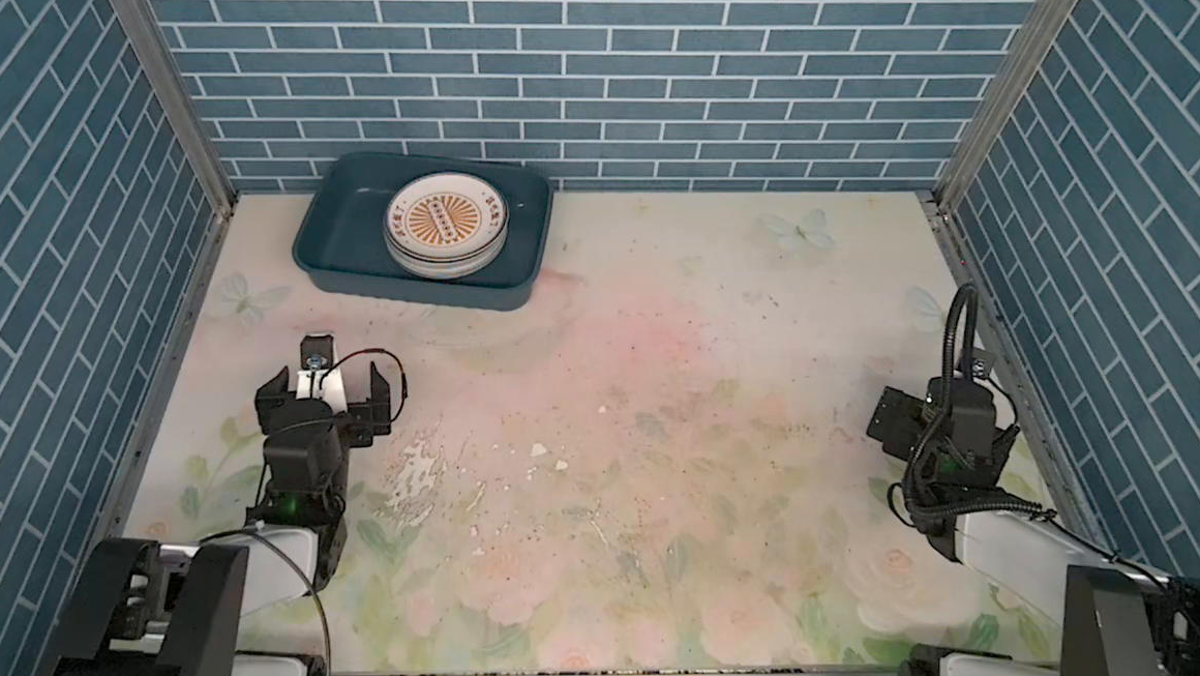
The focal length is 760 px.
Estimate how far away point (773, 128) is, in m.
1.183
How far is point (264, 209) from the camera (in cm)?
124.8
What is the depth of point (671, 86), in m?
1.126
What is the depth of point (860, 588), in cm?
85.0
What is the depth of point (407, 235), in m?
1.116
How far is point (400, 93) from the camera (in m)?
1.146
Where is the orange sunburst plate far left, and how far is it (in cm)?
(442, 225), 113.0 cm
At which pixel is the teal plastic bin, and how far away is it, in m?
(343, 256), 1.163 m
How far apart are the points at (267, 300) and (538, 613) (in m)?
0.594
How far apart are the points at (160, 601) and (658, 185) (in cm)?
95.7
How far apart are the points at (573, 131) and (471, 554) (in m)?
0.638
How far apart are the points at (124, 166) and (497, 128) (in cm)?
51.7
